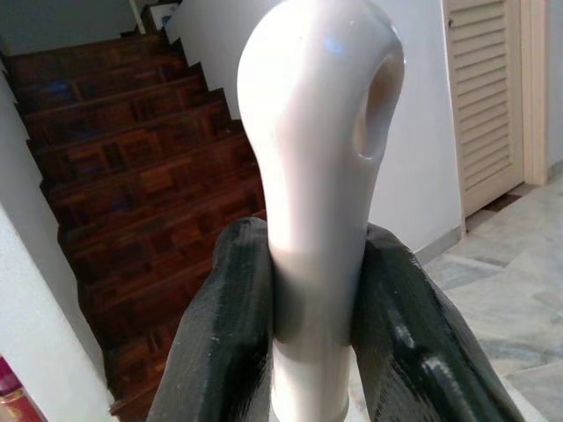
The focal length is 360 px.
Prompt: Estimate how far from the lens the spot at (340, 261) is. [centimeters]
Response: About 7 centimeters

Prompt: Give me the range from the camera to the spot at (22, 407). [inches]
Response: About 41 inches

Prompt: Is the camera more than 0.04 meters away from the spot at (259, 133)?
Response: Yes

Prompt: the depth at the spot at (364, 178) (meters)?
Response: About 0.07 meters

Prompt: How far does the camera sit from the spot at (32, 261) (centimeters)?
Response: About 82 centimeters

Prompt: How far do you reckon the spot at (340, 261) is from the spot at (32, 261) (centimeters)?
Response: About 96 centimeters

